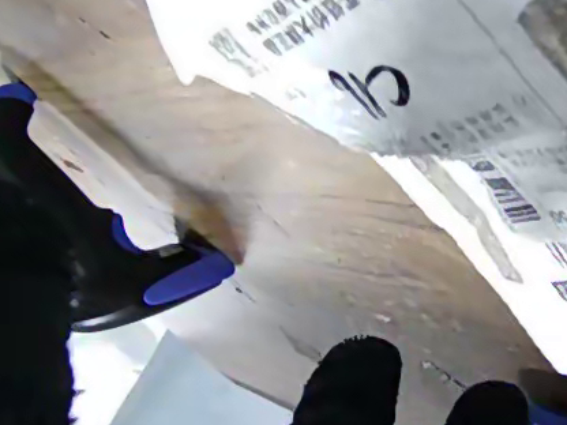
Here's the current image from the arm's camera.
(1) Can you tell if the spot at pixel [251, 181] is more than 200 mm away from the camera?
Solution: yes
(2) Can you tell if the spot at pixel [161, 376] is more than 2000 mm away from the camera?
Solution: no
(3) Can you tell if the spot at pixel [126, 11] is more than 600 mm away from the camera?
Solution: no
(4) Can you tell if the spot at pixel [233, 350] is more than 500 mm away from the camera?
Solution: yes
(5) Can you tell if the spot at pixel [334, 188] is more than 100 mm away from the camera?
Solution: yes
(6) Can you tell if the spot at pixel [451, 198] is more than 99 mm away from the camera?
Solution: yes
